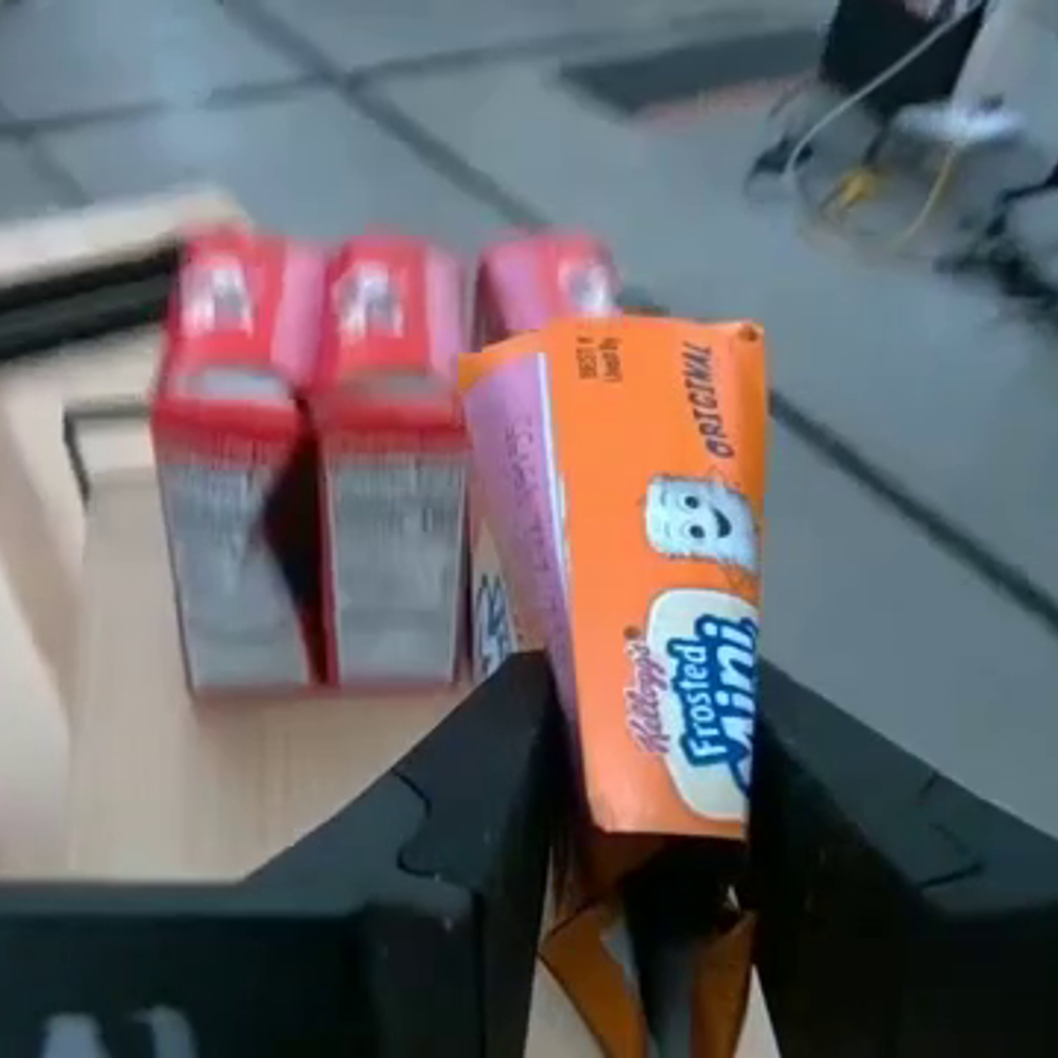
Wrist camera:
- width of the orange cereal box located at (624, 465)?
- 2.7 centimeters
